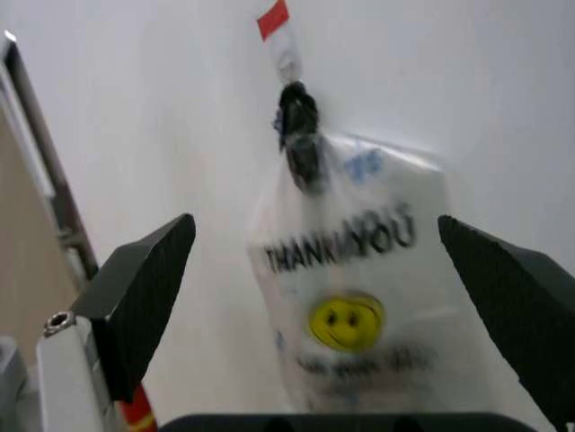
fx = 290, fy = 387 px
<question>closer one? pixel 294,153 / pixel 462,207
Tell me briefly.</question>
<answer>I'd say pixel 462,207.</answer>
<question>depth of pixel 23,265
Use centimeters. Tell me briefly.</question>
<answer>About 165.9 cm from the camera.</answer>
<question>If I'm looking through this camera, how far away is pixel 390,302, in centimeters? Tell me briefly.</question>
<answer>Maybe 38.3 cm.</answer>
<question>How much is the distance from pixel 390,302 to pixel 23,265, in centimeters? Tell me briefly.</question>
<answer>Just about 208.2 cm.</answer>
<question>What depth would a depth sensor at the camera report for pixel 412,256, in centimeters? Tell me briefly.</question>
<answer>The camera is 36.4 cm from pixel 412,256.</answer>
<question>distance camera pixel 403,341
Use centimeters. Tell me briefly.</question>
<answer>Roughly 38.2 cm.</answer>
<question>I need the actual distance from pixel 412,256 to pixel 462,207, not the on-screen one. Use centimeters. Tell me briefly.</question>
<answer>Straight line: 7.1 cm.</answer>
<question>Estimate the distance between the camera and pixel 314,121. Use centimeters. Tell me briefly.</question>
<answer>Roughly 39.1 cm.</answer>
